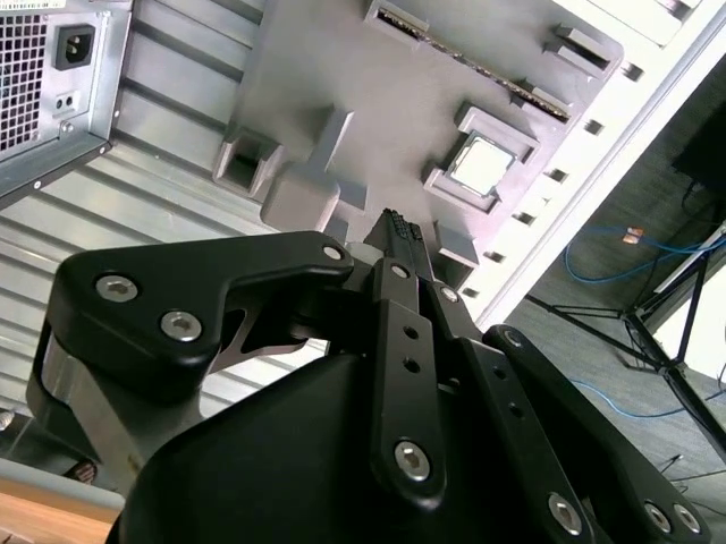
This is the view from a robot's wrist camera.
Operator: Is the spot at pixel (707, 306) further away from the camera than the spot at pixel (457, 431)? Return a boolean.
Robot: True
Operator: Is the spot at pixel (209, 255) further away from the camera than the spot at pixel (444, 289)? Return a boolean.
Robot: False
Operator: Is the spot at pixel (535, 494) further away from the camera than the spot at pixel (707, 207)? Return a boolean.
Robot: False
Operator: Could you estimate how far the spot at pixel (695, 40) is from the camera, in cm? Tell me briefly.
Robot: Maybe 28.6 cm.
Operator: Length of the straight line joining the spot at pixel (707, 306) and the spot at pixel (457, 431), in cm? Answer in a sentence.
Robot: The distance is about 149.0 cm.
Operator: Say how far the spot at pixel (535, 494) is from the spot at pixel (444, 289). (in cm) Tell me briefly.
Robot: Just about 7.0 cm.
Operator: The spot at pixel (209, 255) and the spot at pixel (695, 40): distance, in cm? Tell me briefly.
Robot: Best guess: 34.5 cm.
